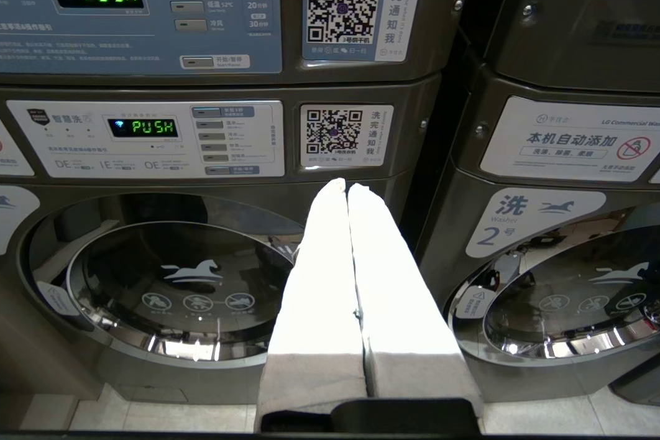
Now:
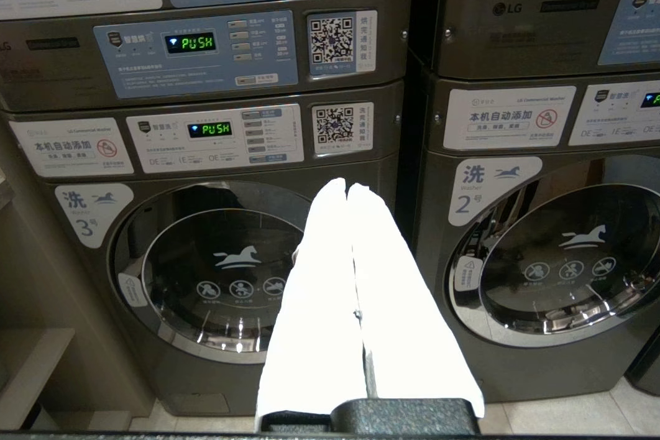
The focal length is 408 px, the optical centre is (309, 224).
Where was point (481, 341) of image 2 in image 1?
[476, 360]
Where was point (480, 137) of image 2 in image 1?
[535, 163]
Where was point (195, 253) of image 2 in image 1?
[136, 264]
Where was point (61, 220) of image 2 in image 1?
out of view
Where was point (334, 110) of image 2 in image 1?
[334, 112]
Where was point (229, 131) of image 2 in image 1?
[174, 132]
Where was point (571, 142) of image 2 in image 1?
[654, 179]
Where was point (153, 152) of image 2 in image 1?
[58, 152]
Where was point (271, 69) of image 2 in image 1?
[238, 48]
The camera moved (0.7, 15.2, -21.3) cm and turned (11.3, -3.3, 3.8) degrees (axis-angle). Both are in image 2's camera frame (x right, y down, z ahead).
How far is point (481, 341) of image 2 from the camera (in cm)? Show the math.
In image 1: (476, 360)
Lens distortion: small
Without the rotation = (476, 360) rotated by (-11.3, 3.3, -3.8) degrees = (534, 448)
Disparity in y = 448 - 341 = 107 px
Pixels from centre = 448 - 224 = 224 px
Depth = (focal length × move down - pixels from centre × move ahead) / disparity = (408 × 15.2 - 224 × (-21.3)) / 107 = (6201.6 - (-4771.2)) / 107 = 10972.8 / 107 = 102.5 cm
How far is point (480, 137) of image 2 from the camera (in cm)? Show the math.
In image 1: (535, 163)
Lens distortion: small
Without the rotation = (535, 163) rotated by (-11.3, 3.3, -3.8) degrees = (561, 227)
Disparity in y = 227 - 137 = 90 px
Pixels from centre = 227 - 224 = 3 px
Depth = (focal length × move down - pixels from centre × move ahead) / disparity = (408 × 15.2 - 3 × (-21.3)) / 90 = (6201.6 - (-63.9)) / 90 = 6265.5 / 90 = 69.6 cm
